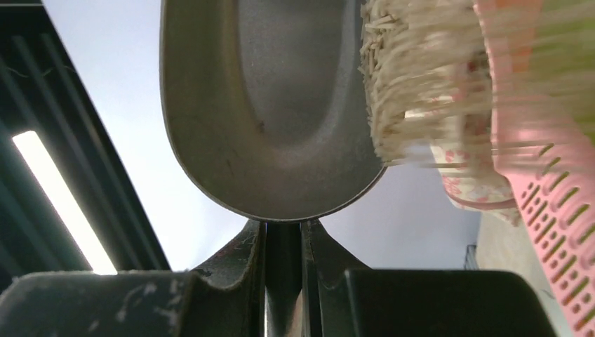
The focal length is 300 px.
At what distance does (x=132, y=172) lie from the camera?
89.3cm

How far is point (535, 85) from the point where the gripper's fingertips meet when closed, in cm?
19.5

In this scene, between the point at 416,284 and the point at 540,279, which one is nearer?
the point at 416,284

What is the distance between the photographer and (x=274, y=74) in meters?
0.127

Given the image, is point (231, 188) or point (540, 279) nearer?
point (231, 188)

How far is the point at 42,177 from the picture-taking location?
1912 millimetres

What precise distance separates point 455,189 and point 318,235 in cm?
34.9

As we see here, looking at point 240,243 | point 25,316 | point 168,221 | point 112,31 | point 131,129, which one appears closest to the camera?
point 25,316

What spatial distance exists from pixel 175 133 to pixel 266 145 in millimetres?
36

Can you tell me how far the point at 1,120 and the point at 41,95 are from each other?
0.860 feet

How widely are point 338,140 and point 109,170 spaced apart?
2476mm

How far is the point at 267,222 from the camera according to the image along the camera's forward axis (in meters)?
0.107

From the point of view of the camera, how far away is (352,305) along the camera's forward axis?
3.4cm

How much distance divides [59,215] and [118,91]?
169.8 centimetres

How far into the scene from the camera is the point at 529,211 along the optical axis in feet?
0.661

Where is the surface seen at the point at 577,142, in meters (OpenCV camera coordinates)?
(0.162, -0.016, 0.173)

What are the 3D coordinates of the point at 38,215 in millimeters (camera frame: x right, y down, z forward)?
(-1655, 290, 1916)

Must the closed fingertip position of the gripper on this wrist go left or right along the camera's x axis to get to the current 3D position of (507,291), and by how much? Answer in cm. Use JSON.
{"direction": "right", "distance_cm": 2.7}

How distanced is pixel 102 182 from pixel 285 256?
2493 mm

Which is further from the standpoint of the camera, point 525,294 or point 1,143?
point 1,143

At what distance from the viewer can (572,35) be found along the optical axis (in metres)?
0.196

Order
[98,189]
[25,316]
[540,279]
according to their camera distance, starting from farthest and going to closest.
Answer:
1. [98,189]
2. [540,279]
3. [25,316]

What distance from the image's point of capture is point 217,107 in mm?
124

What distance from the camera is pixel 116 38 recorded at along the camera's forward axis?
68.5 centimetres

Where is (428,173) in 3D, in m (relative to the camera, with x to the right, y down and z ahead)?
(0.287, 0.006, 0.664)

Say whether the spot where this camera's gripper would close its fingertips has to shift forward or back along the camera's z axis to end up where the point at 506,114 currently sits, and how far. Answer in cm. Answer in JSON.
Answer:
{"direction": "forward", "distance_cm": 6.9}

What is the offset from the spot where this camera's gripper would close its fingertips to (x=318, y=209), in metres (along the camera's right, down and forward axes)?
(0.011, -0.006, -0.039)
